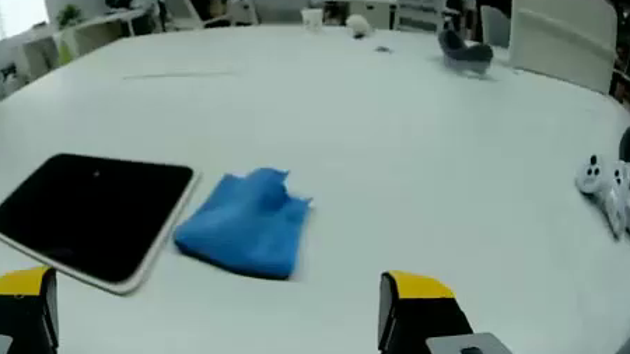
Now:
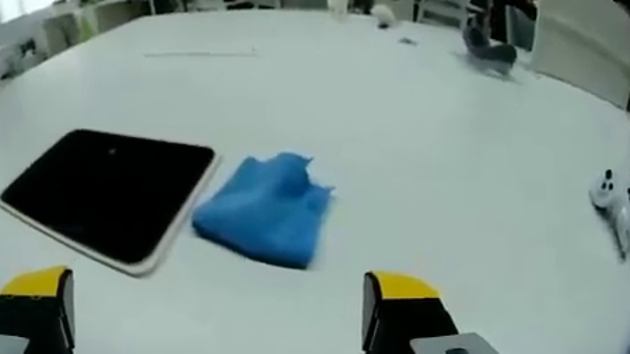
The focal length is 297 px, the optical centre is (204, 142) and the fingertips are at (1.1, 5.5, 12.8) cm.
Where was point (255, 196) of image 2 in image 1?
[234, 212]
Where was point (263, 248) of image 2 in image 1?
[245, 262]
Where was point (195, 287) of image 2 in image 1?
[179, 303]
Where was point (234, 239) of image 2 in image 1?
[215, 255]
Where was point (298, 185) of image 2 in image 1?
[276, 199]
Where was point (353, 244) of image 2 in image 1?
[337, 251]
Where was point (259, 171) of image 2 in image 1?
[237, 187]
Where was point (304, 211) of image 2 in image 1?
[283, 224]
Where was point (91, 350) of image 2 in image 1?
out of view
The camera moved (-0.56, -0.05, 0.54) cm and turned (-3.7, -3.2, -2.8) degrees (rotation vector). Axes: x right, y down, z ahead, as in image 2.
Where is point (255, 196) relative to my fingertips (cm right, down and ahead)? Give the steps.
Match in image 1: (234, 212)
Lens distortion: small
With the camera's turn undone = (234, 212) rotated by (3.7, 3.2, 2.8) degrees = (247, 194)
Shift in x = 247 - 255 = -8 px, too small to triangulate
Depth by eye ~ 22.6 cm
Right of the camera = (x - centre x) * depth / focal length = (255 - 204) * 22.6 / 297 = 3.9 cm
Down from the camera = (y - centre y) * depth / focal length = (196 - 142) * 22.6 / 297 = 4.1 cm
Offset = (right, down, depth) - fingertips = (3.9, 4.1, 22.6) - (1.1, 5.5, 12.8) = (2.8, -1.4, 9.8) cm
Would the fingertips close on that exact spot? no
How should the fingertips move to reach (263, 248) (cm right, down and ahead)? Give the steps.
Match in image 1: (245, 262)
Lens distortion: small
With the camera's turn undone = (245, 262) rotated by (3.7, 3.2, 2.8) degrees = (255, 243)
Shift in x = 255 - 263 = -8 px, too small to triangulate
Depth by eye ~ 19.7 cm
Right of the camera ~ 4.2 cm
Down from the camera ~ 7.5 cm
Offset = (right, down, depth) - fingertips = (4.2, 7.5, 19.7) - (1.1, 5.5, 12.8) = (3.1, 2.0, 6.9) cm
Would the fingertips close on that exact spot? no
